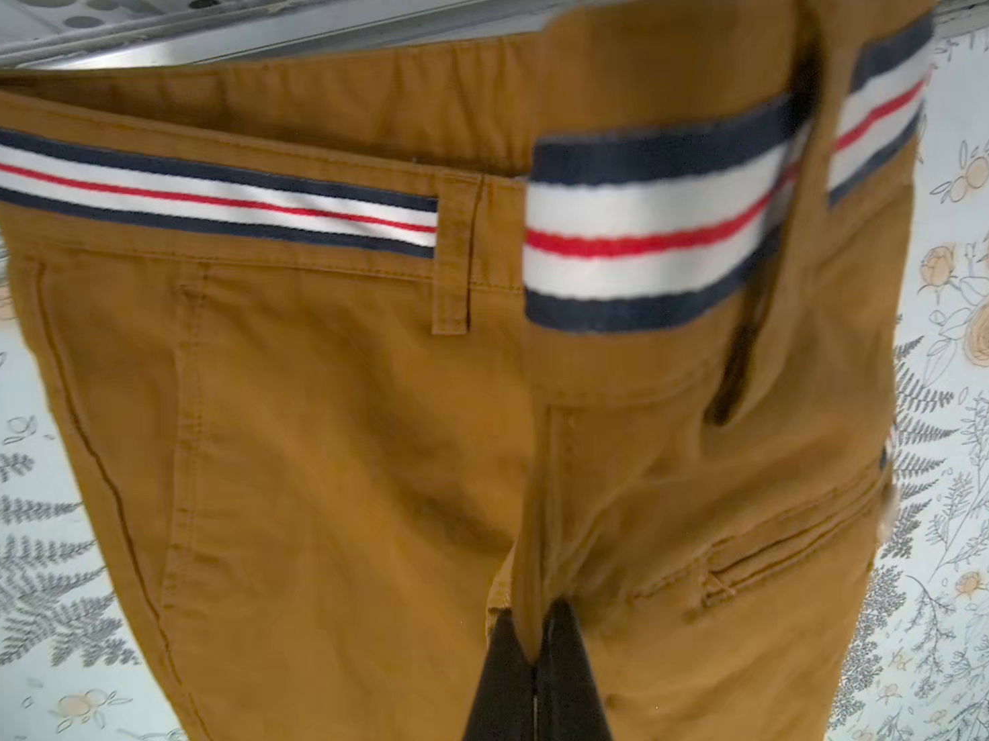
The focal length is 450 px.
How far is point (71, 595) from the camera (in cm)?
19.5
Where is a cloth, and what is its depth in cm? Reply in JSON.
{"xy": [369, 388], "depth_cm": 15.9}
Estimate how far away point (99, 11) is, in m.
0.14
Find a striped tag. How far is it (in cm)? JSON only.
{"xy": [38, 173], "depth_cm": 12.9}
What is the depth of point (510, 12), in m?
0.15
